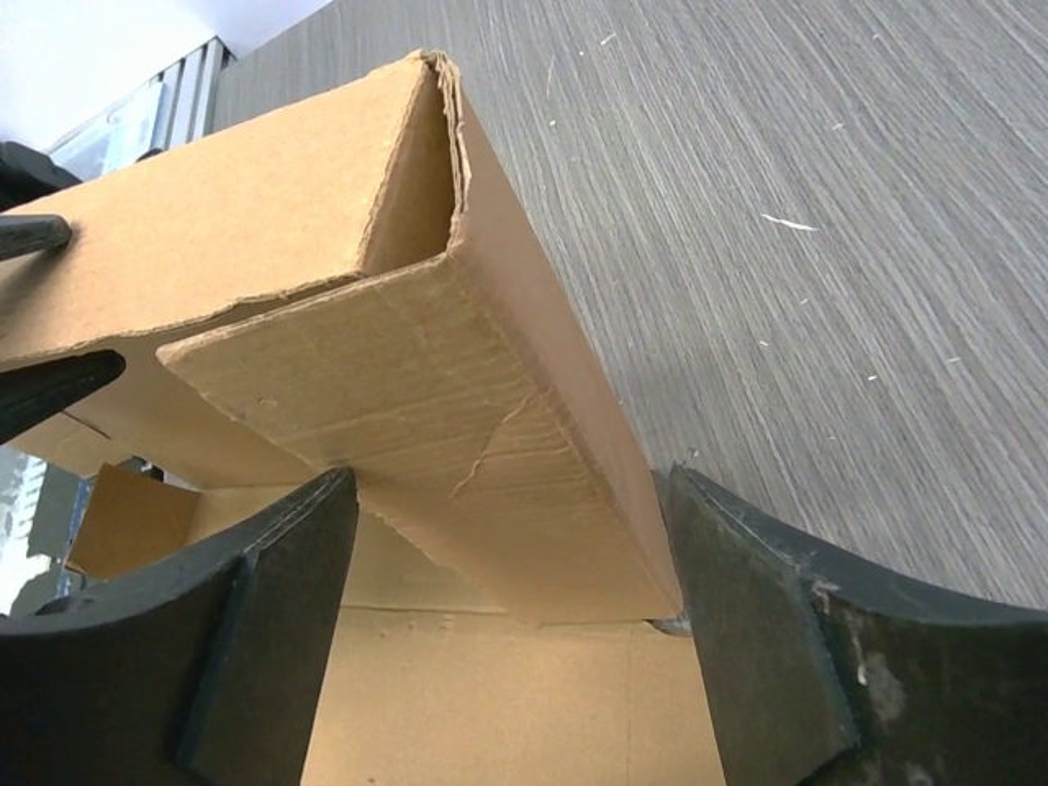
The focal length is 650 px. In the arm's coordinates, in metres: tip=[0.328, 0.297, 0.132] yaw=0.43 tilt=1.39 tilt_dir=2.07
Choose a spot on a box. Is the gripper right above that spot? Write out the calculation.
Box: pixel (446, 691)
Spot straight below the gripper: (505, 477)
Offset right in the image ≈ -0.075 m
Offset up in the image ≈ -0.034 m
Image right, in the arm's axes = (cos(yaw), sin(yaw)) = (cos(0.43), sin(0.43)) = (0.909, 0.417)
Image up, in the arm's axes = (-sin(yaw), cos(yaw)) = (-0.417, 0.909)
Move = offset right × image right + offset up × image up = -0.075 × (0.909, 0.417) + (-0.034) × (-0.417, 0.909) = (-0.054, -0.062) m
Target = tip + move = (0.328, 0.297) + (-0.054, -0.062) = (0.274, 0.235) m
Length of the move = √((-0.054)² + (-0.062)²) = 0.082 m
Lined up (within 0.02 m)? 0.082 ≥ 0.02, so no
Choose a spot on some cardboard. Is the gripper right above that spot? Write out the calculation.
Cardboard: pixel (329, 269)
Spot straight below the gripper: (505, 477)
Offset right in the image ≈ -0.004 m
Offset up in the image ≈ 0.011 m
Image right, in the arm's axes = (cos(yaw), sin(yaw)) = (cos(0.43), sin(0.43)) = (0.909, 0.417)
Image up, in the arm's axes = (-sin(yaw), cos(yaw)) = (-0.417, 0.909)
Move = offset right × image right + offset up × image up = -0.004 × (0.909, 0.417) + 0.011 × (-0.417, 0.909) = (-0.008, 0.008) m
Target = tip + move = (0.328, 0.297) + (-0.008, 0.008) = (0.320, 0.305) m
Length of the move = √((-0.008)² + 0.008²) = 0.011 m
Lined up (within 0.02 m)? 0.011 < 0.02, so yes
